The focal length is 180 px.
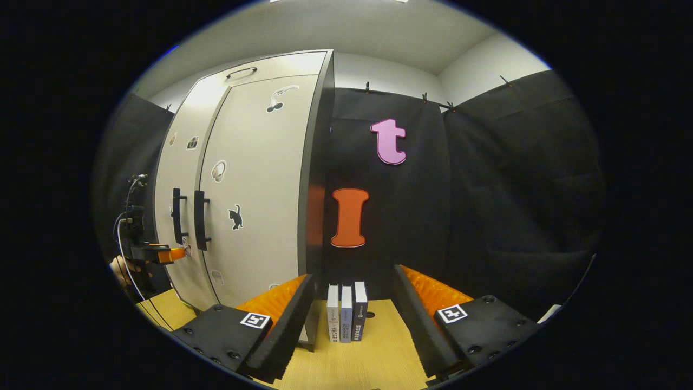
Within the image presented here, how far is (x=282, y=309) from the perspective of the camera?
0.082 meters

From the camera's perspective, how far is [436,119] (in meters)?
0.873

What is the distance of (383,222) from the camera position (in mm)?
836

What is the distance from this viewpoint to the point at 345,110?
86.6 centimetres

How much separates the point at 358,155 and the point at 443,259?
81.1 centimetres

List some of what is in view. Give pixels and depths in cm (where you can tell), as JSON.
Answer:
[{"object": "black cloth wall", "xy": [487, 189], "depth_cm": 65.7}, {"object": "wooden bench", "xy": [374, 352]}, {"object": "cabinet", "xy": [243, 179], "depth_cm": 30.5}, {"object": "small black cat sticker", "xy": [235, 216], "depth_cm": 30.4}]

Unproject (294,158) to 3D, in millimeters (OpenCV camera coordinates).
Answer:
(-104, -90, 320)

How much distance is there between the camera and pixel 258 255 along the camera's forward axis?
31.0 centimetres

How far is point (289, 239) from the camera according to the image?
32.0 cm

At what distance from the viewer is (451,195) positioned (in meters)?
0.852

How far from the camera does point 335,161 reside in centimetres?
83.8

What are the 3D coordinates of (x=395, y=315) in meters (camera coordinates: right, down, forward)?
(0.249, 0.679, 0.672)

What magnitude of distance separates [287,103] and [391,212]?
70.6cm

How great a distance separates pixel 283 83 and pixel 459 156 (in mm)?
951

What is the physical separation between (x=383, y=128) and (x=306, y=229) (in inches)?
31.17

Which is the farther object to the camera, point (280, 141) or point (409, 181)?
point (409, 181)
